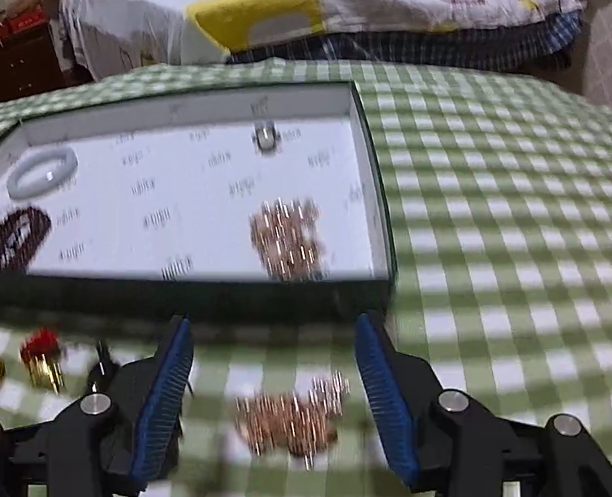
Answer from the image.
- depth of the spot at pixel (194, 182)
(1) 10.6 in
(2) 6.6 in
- 1
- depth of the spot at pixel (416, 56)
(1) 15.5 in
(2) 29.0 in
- 2
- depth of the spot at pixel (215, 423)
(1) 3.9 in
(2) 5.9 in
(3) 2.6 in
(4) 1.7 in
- 2
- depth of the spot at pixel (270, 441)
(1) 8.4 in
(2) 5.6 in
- 2
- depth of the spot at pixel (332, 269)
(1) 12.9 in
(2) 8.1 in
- 2
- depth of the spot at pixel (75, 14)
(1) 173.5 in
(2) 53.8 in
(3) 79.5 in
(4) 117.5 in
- 2
